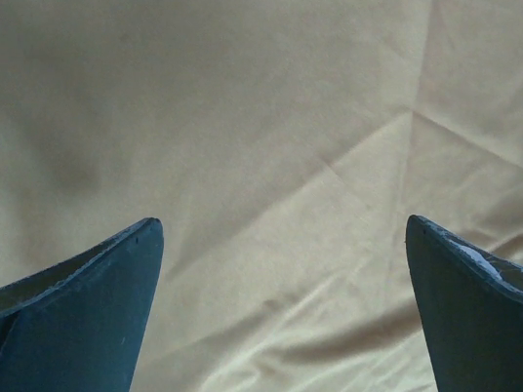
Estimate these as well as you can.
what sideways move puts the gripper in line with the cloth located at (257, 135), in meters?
0.011 m to the left
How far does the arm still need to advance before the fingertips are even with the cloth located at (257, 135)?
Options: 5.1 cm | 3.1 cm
5.1 cm
